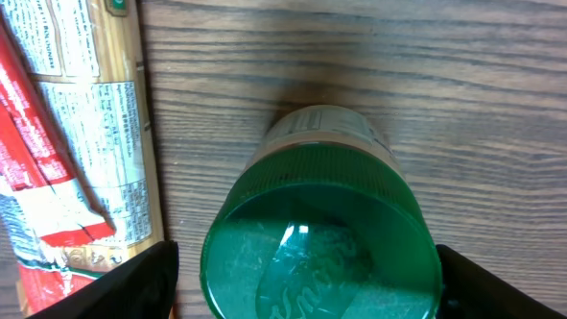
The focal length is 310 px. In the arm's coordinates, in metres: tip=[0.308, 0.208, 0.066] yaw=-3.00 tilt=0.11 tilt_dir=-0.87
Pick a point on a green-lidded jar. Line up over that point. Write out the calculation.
Green-lidded jar: pixel (320, 253)
Spot straight below the gripper: (303, 259)
Error right in the image ≈ 0.005 m
Error up in the image ≈ 0.013 m
Image right, in the arm's axes = (cos(yaw), sin(yaw)) = (cos(-3.00), sin(-3.00)) = (-0.990, -0.141)
Image up, in the arm's axes = (-sin(yaw), cos(yaw)) = (0.141, -0.990)
Move = error right × image right + error up × image up = 0.005 × (-0.990, -0.141) + 0.013 × (0.141, -0.990) = (-0.003, -0.014) m
Target = tip + move = (0.308, 0.208) + (-0.003, -0.014) = (0.305, 0.194) m
Length of the move = √((-0.003)² + (-0.014)²) = 0.014 m
Already lined up (within 0.02 m)? 0.014 < 0.02, so yes
